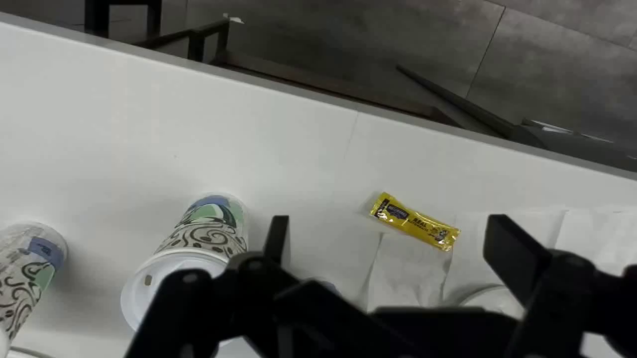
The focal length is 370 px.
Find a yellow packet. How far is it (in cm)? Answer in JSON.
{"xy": [415, 222], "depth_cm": 38.7}
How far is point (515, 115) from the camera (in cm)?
135.0
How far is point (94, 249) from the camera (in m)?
0.383
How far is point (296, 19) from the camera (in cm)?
119.2
